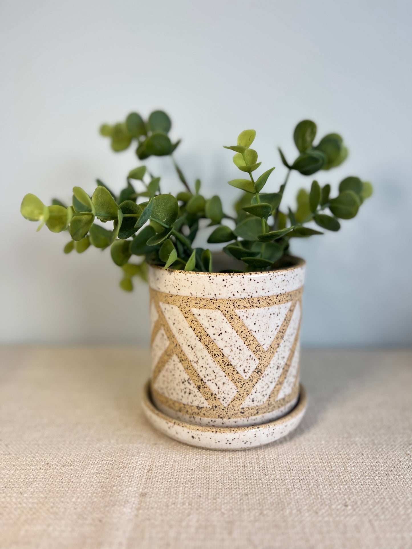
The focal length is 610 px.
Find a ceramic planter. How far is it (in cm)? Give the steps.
Location: (225, 350)
Edge pixels: (207, 446), (241, 273)
Size in pixels = sqrt((241 - 207)^2 + (446 - 273)^2) = 176 px
Physical size: about 11.1 cm
Depth = focal length * physical size / size in pixels = 610 * 11.1 / 176 = 38.5 cm
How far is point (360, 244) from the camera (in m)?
0.54
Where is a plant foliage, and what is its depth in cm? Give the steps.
Location: (183, 212)
Edge pixels: (29, 220), (369, 190)
Size in pixels = sqrt((369 - 29)^2 + (220 - 190)^2) = 341 px
Physical size: about 22.9 cm
Depth = focal length * physical size / size in pixels = 610 * 22.9 / 341 = 41.0 cm
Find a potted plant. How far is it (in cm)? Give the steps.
Location: (210, 289)
Edge pixels: (161, 111), (249, 446)
Size in pixels = sqrt((249 - 161)^2 + (446 - 111)^2) = 346 px
Physical size: about 22.1 cm
Depth = focal length * physical size / size in pixels = 610 * 22.1 / 346 = 39.0 cm
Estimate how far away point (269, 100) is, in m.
0.51
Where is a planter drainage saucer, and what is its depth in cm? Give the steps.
Location: (224, 433)
Edge pixels: (154, 426), (295, 428)
Size in pixels = sqrt((295 - 154)^2 + (428 - 426)^2) = 141 px
Physical size: about 9.0 cm
Depth = focal length * physical size / size in pixels = 610 * 9.0 / 141 = 38.9 cm
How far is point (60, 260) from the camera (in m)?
0.55
